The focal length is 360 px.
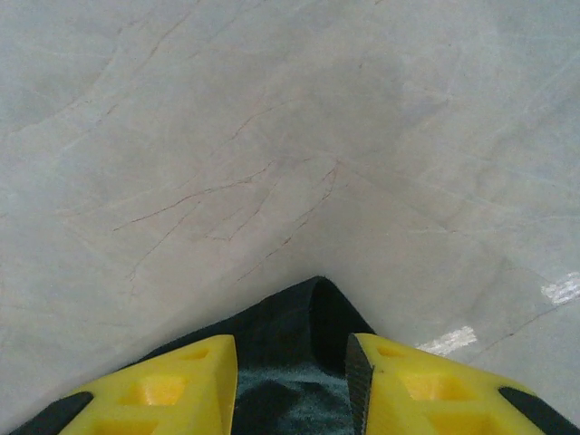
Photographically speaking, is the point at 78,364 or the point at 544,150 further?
the point at 78,364

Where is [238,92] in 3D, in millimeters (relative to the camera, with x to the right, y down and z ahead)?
(-14, -38, 107)

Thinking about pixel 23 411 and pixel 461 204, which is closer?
pixel 461 204

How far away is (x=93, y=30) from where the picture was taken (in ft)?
0.35

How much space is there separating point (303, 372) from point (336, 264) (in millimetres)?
36

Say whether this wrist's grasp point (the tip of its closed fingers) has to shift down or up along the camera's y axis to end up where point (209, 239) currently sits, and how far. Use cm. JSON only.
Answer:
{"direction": "up", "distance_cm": 2.8}

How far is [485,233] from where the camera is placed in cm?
10.8

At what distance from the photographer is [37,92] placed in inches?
4.61

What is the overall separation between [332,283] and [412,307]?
0.03 meters

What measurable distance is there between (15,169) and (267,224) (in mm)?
94

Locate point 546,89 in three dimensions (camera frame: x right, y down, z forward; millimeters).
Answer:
(70, -35, 94)

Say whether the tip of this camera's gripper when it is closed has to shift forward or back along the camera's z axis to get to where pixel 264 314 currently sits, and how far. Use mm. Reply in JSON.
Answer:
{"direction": "forward", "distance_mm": 25}

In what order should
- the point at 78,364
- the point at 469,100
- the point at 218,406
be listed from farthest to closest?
the point at 78,364
the point at 469,100
the point at 218,406

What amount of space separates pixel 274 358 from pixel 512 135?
0.09 metres

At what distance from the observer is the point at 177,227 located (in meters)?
0.12

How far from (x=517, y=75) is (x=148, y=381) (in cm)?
11.6

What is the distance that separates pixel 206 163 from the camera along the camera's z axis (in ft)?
0.38

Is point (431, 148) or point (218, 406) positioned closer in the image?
point (218, 406)

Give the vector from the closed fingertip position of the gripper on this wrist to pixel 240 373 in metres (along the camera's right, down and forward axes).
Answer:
(-0.016, 0.015, 0.022)

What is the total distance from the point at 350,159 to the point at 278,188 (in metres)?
0.02

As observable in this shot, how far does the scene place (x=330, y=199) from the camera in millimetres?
113

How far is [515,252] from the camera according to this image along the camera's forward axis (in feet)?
0.36

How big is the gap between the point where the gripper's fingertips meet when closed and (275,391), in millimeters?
47

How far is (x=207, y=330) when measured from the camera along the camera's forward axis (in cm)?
13.2

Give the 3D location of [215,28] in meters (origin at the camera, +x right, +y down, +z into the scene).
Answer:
(-0.020, -0.055, 0.103)

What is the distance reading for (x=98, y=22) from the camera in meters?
0.11

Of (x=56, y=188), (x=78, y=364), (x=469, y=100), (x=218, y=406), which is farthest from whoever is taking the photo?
(x=78, y=364)
